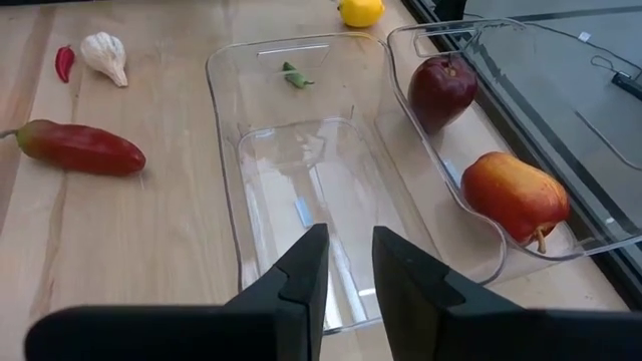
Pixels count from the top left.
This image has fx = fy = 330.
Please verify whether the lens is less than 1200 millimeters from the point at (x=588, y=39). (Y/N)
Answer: N
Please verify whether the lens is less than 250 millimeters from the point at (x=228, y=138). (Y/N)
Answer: N
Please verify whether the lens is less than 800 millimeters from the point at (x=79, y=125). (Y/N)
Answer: Y
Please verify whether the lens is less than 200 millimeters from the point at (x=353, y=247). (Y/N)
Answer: N
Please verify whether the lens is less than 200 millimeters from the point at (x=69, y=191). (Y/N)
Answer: N
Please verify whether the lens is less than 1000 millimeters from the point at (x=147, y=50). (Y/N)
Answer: Y
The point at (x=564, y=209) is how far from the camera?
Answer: 268 millimeters
